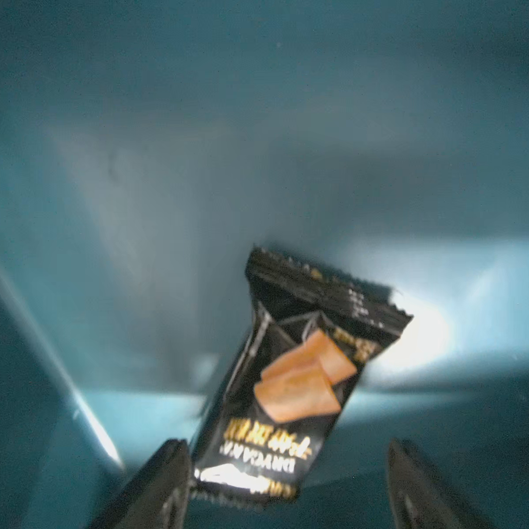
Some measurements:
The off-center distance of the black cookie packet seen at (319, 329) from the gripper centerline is 1.4cm to the right.
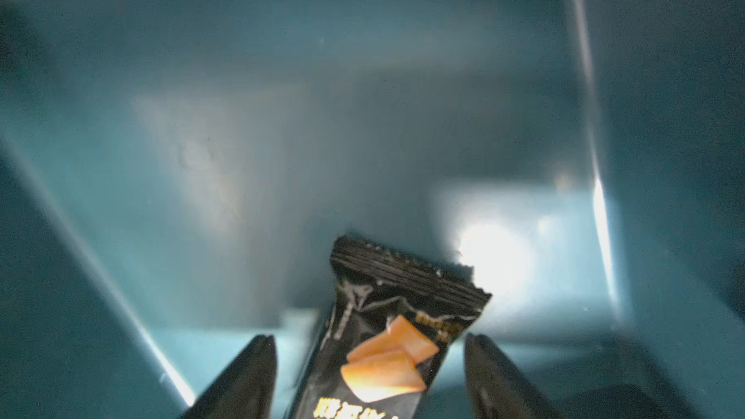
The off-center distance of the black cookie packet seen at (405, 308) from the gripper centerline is 1.6cm to the right.
